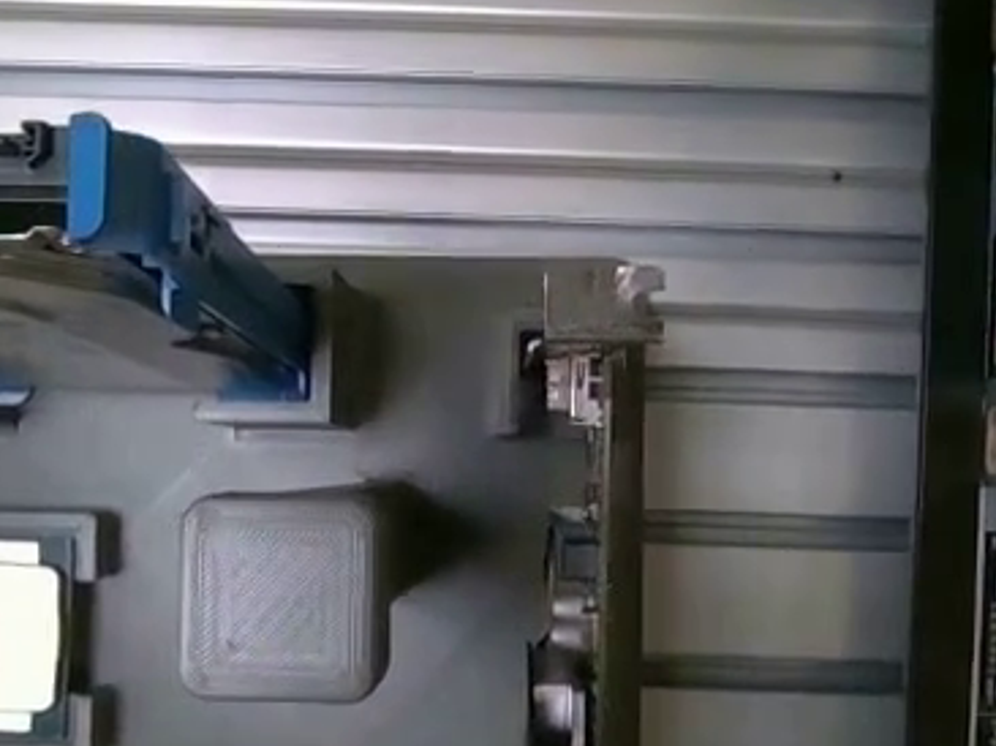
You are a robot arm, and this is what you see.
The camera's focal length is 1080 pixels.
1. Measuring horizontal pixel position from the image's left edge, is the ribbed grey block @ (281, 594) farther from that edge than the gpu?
no
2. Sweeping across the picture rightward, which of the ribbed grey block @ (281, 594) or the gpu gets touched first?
the ribbed grey block
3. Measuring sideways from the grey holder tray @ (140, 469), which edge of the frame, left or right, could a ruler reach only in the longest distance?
right
